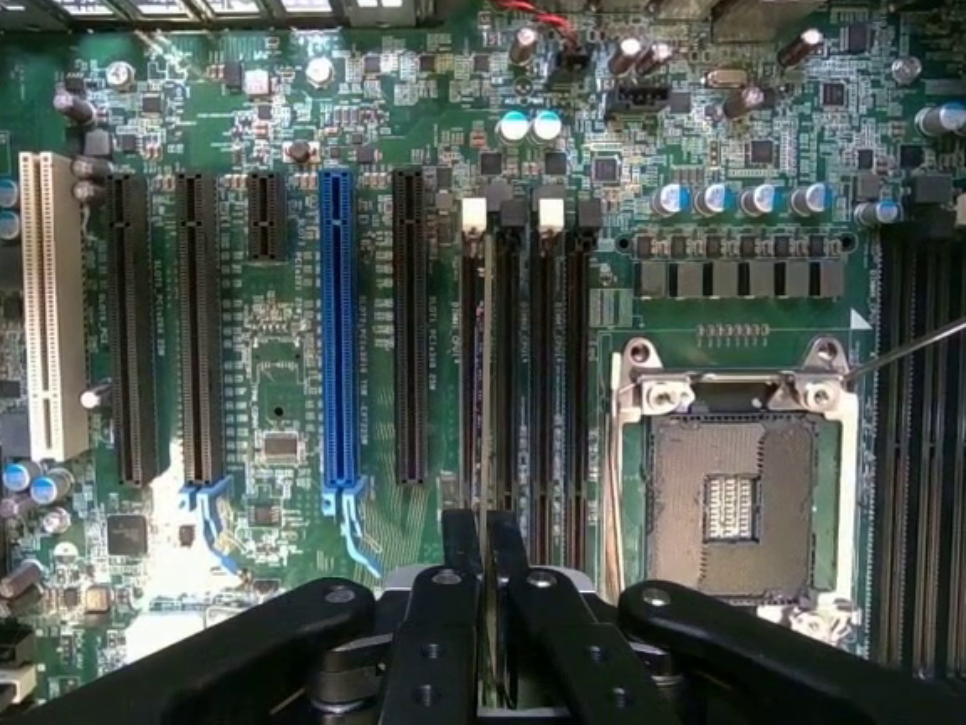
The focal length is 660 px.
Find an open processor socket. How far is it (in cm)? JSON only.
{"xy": [732, 509], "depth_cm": 19.7}
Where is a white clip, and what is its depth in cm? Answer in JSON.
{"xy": [475, 213], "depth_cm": 17.6}
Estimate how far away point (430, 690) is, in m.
0.08
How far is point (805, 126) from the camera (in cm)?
19.1
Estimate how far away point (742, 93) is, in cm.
18.0
